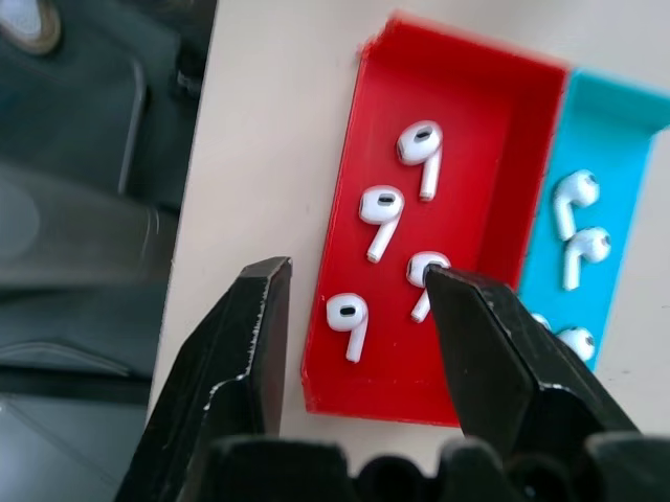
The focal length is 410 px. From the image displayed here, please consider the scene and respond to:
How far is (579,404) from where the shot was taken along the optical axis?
0.201 ft

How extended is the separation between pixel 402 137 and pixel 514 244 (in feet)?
0.202

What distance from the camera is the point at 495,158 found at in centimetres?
17.9

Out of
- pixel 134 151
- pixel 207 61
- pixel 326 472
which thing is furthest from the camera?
pixel 134 151

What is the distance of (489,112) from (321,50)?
7.4 cm

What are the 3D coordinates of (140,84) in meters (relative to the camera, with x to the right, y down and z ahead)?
(-0.372, -0.325, 0.808)

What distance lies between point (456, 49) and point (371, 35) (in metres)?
0.037

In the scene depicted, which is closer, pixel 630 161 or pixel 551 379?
pixel 551 379

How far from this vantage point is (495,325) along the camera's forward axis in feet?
0.232

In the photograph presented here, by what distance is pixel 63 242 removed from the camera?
0.963ft

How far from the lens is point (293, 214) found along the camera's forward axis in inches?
6.69

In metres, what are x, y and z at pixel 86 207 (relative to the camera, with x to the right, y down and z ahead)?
(-0.183, -0.032, 0.309)

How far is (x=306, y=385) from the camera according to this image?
16.7 centimetres

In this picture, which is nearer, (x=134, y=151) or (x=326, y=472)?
(x=326, y=472)

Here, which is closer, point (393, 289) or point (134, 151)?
point (393, 289)

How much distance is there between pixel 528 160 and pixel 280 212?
0.101m

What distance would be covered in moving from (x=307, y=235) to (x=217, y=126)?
0.183 feet

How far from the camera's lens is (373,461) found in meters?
0.061

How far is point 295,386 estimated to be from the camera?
175mm

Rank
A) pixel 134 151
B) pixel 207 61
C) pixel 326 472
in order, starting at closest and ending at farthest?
pixel 326 472 → pixel 207 61 → pixel 134 151

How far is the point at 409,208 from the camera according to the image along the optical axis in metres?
0.176

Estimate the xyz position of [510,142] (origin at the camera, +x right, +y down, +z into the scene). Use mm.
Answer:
(76, -45, 174)

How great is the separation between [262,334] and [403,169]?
12.3cm
